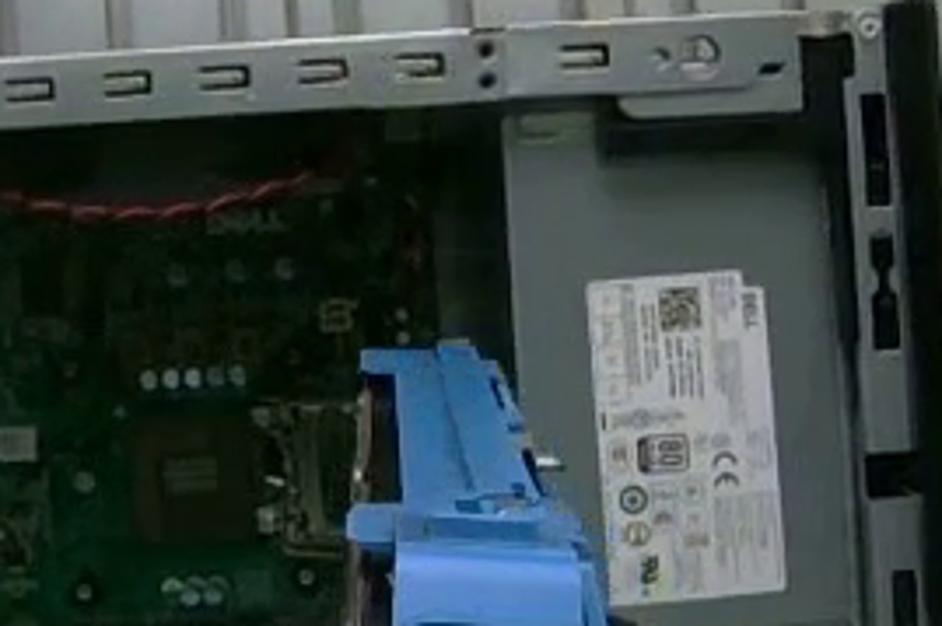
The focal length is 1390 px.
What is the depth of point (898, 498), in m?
0.321
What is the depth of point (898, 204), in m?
0.322
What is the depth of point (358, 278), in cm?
46.7
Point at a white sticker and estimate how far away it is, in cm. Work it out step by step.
Position in the image: (684, 403)
Opposite edges: (673, 273), (700, 601)
Apparent size = √((700 − 673)² + (601 − 273)²) = 329 px
True size ≈ 7.8 cm
Distance from the camera = focal length × true size ÷ apparent size = 1390 × 7.8 ÷ 329 = 33.0 cm
